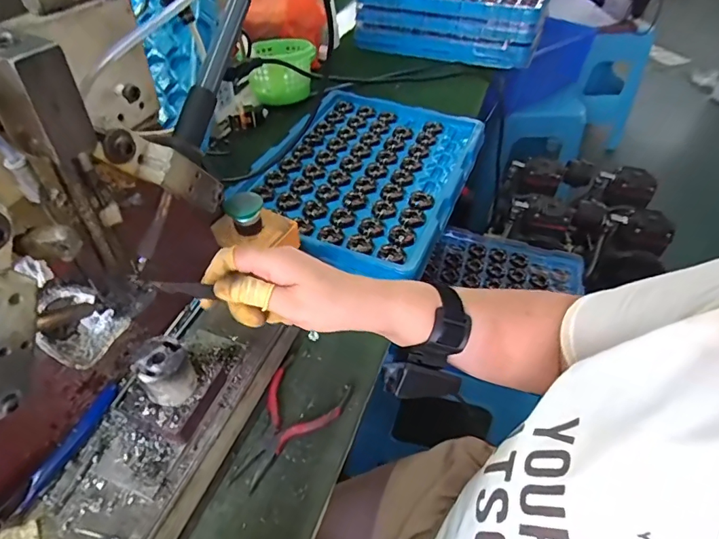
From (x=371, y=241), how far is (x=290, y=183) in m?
0.158

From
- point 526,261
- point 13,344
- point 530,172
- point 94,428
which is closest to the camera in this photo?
point 13,344

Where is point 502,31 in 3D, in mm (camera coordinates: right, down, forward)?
(272, -455, 876)

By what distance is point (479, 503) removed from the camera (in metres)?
0.305

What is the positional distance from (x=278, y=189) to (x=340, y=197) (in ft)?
0.286

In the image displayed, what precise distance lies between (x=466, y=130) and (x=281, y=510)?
0.595 metres

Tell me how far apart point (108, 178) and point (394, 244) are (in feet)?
1.126

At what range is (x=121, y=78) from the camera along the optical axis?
0.227 metres

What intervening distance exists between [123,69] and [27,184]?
0.086 m

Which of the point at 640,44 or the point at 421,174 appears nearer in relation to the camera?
the point at 421,174

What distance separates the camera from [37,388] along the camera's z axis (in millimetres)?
304

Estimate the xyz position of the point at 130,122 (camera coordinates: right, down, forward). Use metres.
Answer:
(-0.124, -0.080, 0.240)

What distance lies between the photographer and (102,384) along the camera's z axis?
0.344m

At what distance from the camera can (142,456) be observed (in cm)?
31.2

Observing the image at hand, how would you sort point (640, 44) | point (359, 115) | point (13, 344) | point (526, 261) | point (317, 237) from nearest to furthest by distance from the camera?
1. point (13, 344)
2. point (317, 237)
3. point (359, 115)
4. point (526, 261)
5. point (640, 44)

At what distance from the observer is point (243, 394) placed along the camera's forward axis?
14.32 inches

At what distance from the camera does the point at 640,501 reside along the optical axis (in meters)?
0.232

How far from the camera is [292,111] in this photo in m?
0.765

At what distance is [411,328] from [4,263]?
10.29 inches

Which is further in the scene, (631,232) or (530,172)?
(530,172)

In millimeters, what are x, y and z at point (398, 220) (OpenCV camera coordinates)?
(48, -61, 570)

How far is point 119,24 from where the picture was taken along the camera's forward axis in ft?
0.713

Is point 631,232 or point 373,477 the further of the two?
point 631,232
